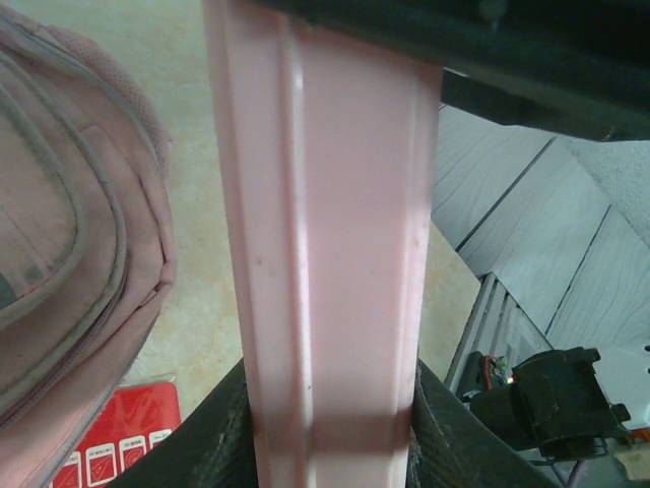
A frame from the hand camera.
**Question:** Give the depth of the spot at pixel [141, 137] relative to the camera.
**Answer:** 262 millimeters

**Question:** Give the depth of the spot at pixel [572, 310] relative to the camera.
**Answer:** 657 millimeters

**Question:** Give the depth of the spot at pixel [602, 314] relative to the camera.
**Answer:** 632 millimeters

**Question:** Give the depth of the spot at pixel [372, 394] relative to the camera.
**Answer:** 75 millimeters

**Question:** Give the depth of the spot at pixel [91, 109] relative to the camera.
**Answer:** 255 millimeters

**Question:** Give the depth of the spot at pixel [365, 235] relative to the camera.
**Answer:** 64 millimeters

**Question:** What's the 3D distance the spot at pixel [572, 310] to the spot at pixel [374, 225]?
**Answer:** 730 millimeters

